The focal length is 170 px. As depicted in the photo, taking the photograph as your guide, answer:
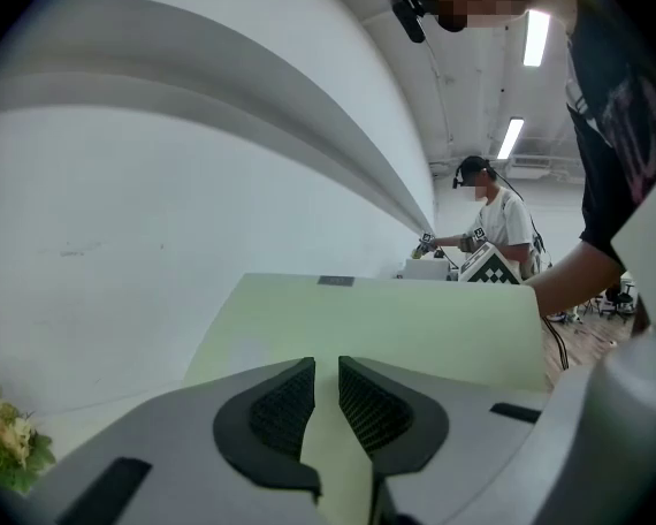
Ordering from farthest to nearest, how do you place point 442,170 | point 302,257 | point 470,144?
point 442,170
point 470,144
point 302,257

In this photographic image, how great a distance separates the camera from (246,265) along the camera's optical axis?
40.6 centimetres

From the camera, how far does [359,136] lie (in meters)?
0.597

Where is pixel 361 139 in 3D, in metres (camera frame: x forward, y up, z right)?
(0.619, 0.497, 0.137)

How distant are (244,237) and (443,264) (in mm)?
1167

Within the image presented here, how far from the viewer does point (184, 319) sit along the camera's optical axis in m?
0.288

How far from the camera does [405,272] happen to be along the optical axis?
1.227 metres

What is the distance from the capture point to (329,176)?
2.194 ft

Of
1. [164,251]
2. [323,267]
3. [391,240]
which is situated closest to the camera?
[164,251]

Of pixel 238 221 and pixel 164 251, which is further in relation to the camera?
pixel 238 221

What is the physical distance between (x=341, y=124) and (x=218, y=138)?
1.370ft

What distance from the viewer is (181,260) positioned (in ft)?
0.949

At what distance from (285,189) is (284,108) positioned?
0.900ft

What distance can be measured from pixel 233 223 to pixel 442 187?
5149 millimetres

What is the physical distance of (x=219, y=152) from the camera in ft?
1.104

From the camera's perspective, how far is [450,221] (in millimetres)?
3895

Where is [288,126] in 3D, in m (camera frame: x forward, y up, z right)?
(0.492, 0.457, -0.131)

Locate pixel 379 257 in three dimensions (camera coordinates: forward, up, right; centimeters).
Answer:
(109.1, 3.4, 32.8)

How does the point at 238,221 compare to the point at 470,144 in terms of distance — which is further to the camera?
the point at 470,144

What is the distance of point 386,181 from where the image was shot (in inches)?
40.32

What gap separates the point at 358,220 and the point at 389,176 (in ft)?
1.231

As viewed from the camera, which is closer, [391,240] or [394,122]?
[394,122]

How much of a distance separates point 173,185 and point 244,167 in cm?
18.2
